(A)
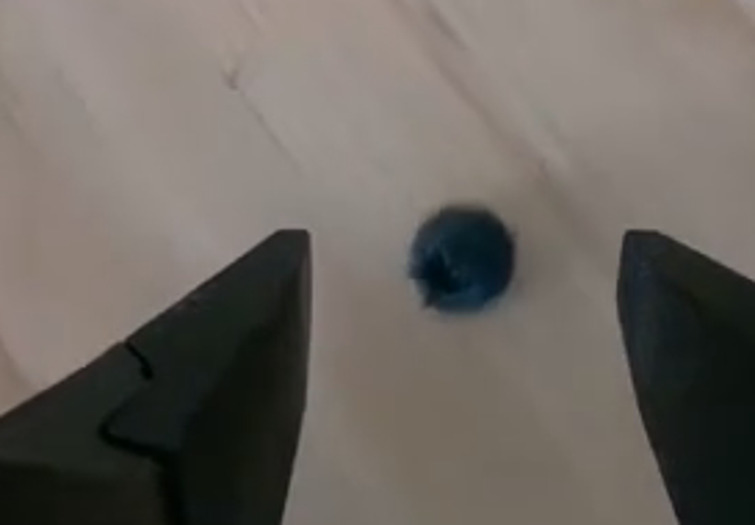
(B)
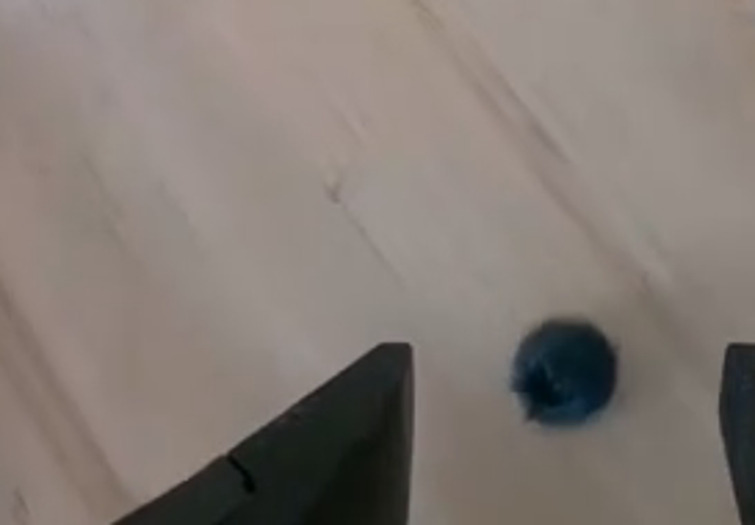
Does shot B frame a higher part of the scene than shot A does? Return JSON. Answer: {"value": "yes"}
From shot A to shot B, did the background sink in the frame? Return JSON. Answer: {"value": "yes"}
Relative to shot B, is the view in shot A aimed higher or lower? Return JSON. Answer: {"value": "lower"}
